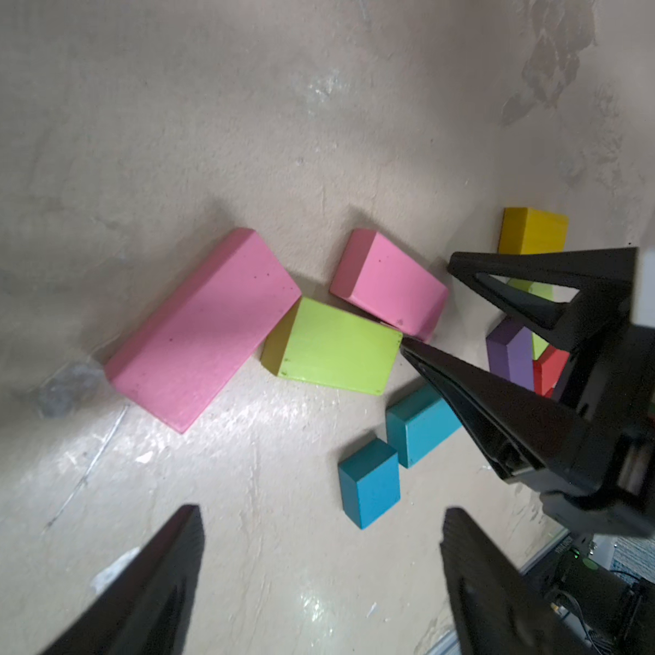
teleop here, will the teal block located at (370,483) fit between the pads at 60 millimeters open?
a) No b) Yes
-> b
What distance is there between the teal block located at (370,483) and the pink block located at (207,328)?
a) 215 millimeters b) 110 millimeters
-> b
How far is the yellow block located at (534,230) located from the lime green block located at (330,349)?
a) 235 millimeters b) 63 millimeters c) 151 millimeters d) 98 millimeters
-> c
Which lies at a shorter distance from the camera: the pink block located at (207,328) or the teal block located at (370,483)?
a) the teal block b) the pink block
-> b
